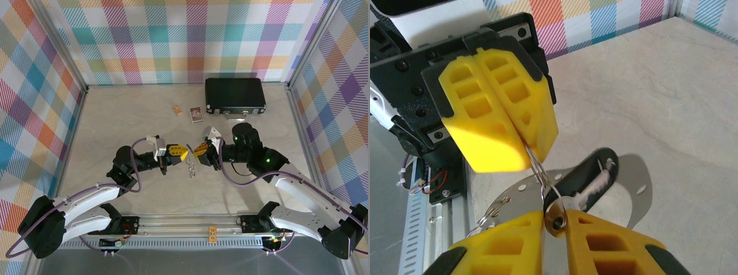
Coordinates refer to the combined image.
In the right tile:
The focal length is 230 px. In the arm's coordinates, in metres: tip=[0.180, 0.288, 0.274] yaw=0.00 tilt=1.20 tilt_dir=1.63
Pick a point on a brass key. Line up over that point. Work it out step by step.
Brass key: at (556, 213)
Where the gripper would land: (554, 223)
Offset right in the picture: about 0.002 m
Offset up in the picture: about 0.001 m
Picture right, in the arm's axes = (cos(yaw), sin(yaw)) = (cos(0.00), sin(0.00)) = (1.000, 0.000)
Picture up, in the arm's axes = (-sin(yaw), cos(yaw)) = (0.000, 1.000)
Move = offset right * picture right + offset up * picture up = 0.002 * (1.000, 0.000) + 0.001 * (0.000, 1.000) = (0.002, 0.001) m
Target = tip + move = (0.180, 0.288) + (0.002, 0.001) = (0.182, 0.289) m
Length of the move = sqrt(0.002^2 + 0.001^2) = 0.002 m
Lined up before moving (within 0.02 m)? 0.002 < 0.02, so yes
